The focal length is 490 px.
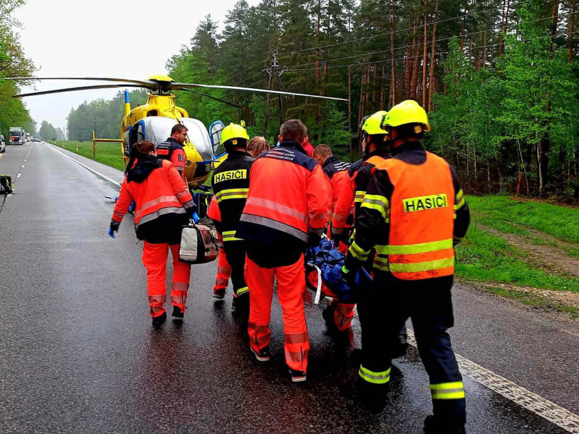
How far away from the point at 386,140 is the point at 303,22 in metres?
39.6

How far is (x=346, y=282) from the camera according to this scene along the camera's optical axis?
3572mm

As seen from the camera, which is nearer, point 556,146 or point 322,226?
point 322,226

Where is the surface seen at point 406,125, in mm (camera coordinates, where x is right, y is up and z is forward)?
(778, 613, 3308)

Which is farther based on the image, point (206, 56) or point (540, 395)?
point (206, 56)

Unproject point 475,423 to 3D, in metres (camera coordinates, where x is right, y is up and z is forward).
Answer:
(1.21, -1.35, 3.28)

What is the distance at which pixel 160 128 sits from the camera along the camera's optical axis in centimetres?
1065

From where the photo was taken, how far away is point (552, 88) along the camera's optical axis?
2138 cm

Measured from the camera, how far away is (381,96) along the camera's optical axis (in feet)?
138

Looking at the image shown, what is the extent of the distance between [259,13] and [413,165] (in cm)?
5024

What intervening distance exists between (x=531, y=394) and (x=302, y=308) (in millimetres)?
1769

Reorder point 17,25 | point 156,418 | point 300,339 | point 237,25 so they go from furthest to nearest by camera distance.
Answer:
1. point 237,25
2. point 17,25
3. point 300,339
4. point 156,418

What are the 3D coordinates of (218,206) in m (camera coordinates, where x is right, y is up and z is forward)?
(-0.73, 0.11, 4.94)

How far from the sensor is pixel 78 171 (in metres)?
25.6

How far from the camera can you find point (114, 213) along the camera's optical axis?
5.33 meters

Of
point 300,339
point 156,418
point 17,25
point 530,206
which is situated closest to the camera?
point 156,418

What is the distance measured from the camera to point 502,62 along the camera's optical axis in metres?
23.8

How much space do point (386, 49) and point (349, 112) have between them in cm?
664

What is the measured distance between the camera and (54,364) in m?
3.88

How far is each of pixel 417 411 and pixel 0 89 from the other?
153 feet

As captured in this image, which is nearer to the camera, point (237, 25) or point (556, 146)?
point (556, 146)

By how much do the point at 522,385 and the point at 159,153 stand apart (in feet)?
13.3

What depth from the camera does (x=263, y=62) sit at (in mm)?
45032
